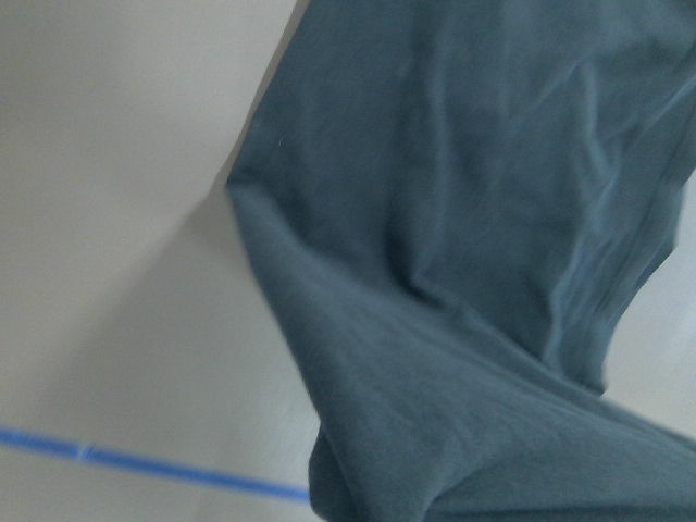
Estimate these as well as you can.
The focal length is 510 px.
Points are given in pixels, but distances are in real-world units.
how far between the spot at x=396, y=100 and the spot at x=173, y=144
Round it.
~5in.
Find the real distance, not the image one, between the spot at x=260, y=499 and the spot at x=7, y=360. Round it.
~7in.
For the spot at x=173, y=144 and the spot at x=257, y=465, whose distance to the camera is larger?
The spot at x=257, y=465.
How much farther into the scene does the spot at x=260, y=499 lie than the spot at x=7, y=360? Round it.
~3in.
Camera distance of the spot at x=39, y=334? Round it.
~11in.
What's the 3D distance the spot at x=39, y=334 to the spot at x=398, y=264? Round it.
~9in.
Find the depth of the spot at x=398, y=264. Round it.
~13in.
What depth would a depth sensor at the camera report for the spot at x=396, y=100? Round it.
~13in.
